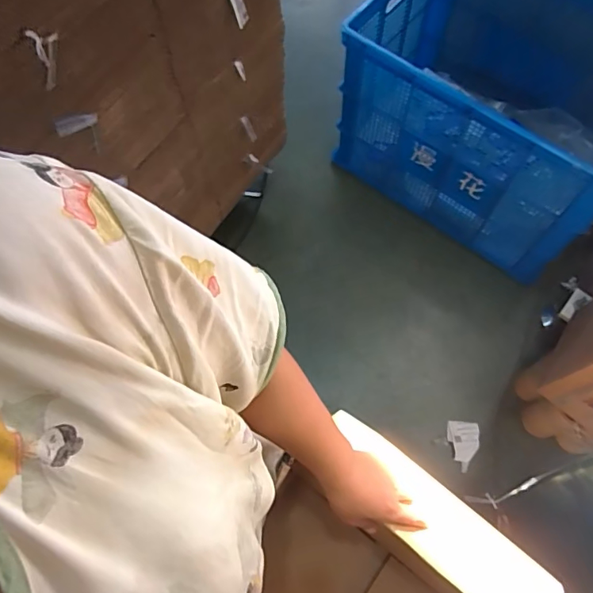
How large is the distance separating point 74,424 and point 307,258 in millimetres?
1261

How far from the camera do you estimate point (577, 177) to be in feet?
3.30

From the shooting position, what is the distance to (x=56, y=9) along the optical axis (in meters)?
0.56

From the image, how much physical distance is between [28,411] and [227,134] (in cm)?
103.9

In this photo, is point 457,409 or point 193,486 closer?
point 193,486

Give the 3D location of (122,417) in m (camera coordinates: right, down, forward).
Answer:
(-0.064, 0.045, 0.180)

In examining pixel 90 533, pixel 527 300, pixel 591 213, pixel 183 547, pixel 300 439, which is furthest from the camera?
pixel 527 300

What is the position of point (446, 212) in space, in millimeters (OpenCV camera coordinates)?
(454, -251, 1387)

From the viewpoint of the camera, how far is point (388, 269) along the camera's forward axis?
1.37m

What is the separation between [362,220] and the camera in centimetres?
145.6

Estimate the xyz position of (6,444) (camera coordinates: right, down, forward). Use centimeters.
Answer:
(-9.0, 4.6, 15.3)

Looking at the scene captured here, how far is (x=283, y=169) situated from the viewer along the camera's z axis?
1.53 metres

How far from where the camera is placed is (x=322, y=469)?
1.452ft

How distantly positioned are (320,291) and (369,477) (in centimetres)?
90.3

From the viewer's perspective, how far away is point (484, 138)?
1115 mm

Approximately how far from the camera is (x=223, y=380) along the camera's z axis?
298 millimetres

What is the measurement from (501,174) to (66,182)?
119.8 cm

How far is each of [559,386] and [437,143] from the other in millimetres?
682

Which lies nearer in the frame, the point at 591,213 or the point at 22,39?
the point at 22,39

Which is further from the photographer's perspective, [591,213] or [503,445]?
[503,445]

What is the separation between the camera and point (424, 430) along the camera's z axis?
124.9 centimetres

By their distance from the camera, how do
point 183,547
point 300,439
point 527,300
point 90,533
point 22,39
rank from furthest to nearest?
point 527,300
point 22,39
point 300,439
point 183,547
point 90,533

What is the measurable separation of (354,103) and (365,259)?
437mm
